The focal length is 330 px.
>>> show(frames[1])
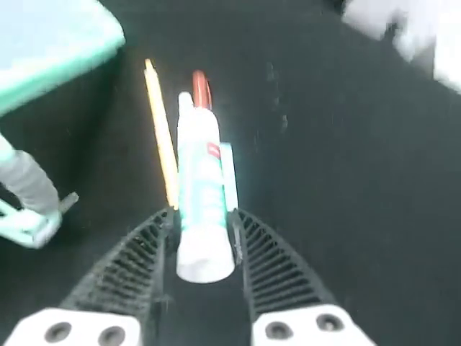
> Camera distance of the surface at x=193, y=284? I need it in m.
Approx. 0.225 meters
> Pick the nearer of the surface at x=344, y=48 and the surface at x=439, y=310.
The surface at x=439, y=310
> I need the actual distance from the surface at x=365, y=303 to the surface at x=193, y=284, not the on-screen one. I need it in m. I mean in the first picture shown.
Approx. 0.134 meters
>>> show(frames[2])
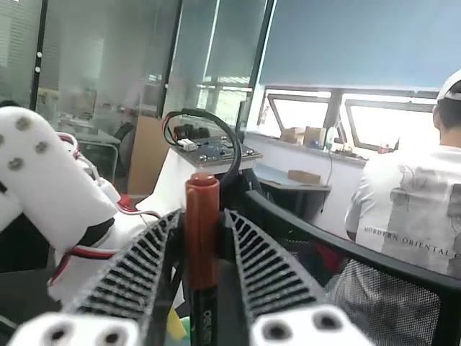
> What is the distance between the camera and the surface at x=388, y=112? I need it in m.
Approx. 1.951 meters
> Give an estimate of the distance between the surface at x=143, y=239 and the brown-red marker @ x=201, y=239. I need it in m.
Approx. 0.026 meters
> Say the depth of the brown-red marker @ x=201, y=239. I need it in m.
Approx. 0.125 meters
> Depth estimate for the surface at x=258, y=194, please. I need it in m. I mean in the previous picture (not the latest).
Approx. 0.264 meters
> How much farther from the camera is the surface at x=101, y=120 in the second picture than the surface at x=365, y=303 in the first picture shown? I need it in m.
2.303 meters
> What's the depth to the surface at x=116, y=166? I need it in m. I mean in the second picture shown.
Approx. 2.651 meters
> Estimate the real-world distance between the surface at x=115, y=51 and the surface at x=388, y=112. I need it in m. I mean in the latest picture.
Approx. 1.990 meters
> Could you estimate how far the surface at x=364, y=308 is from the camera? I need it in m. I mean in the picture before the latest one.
Approx. 0.251 meters
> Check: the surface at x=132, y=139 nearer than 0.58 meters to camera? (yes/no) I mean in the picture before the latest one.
Yes
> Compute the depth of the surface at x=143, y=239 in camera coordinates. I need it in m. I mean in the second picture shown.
Approx. 0.106 meters
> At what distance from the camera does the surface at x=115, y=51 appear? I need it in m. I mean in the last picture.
Approx. 2.537 meters
